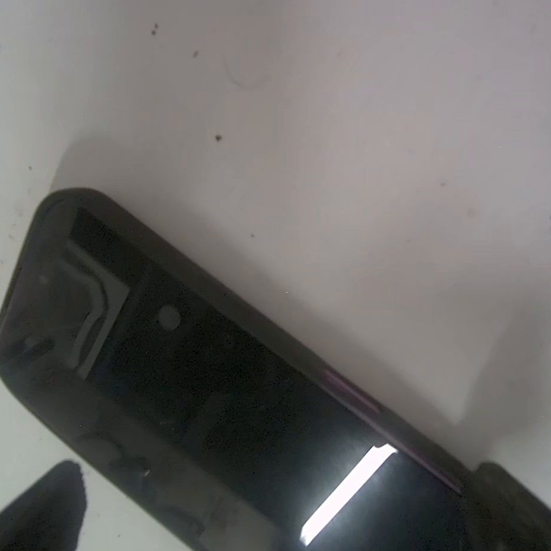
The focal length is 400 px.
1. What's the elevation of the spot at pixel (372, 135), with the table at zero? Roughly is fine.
approximately 0 mm
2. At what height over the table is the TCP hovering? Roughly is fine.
approximately 25 mm
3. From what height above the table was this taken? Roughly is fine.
approximately 99 mm
